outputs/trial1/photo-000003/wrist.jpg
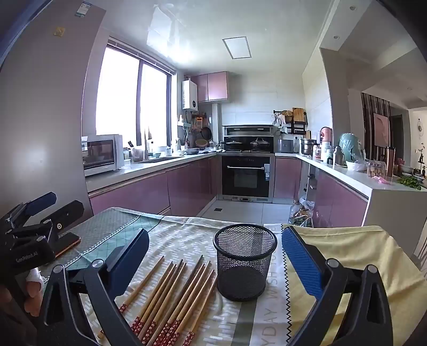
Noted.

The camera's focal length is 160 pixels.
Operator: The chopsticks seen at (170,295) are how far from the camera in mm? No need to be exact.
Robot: 215mm
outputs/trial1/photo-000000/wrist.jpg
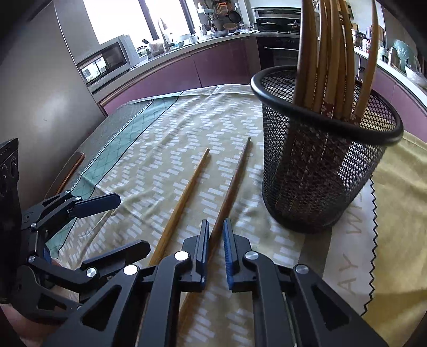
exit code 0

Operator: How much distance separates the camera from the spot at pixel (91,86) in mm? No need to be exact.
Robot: 589mm
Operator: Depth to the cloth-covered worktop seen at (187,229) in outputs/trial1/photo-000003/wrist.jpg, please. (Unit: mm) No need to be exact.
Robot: 438mm
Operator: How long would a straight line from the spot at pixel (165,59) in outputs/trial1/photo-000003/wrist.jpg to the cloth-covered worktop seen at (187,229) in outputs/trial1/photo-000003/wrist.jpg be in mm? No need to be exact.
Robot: 2566mm
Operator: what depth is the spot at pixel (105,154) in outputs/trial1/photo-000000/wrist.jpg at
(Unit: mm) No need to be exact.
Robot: 266mm
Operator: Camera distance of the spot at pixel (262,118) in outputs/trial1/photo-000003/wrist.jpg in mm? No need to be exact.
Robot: 2780mm
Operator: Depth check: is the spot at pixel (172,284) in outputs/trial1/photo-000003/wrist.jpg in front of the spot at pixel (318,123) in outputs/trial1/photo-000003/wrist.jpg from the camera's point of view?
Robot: yes
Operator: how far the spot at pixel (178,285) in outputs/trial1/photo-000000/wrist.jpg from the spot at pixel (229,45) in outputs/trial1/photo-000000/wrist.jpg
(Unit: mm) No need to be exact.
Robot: 1920mm
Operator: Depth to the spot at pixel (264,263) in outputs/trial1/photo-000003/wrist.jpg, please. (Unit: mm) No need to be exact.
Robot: 192mm
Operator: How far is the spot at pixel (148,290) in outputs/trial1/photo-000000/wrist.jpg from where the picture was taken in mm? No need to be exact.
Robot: 65mm
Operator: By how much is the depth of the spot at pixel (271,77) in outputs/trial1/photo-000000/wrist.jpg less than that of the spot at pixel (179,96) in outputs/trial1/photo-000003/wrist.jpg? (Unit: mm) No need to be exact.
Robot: 2348mm
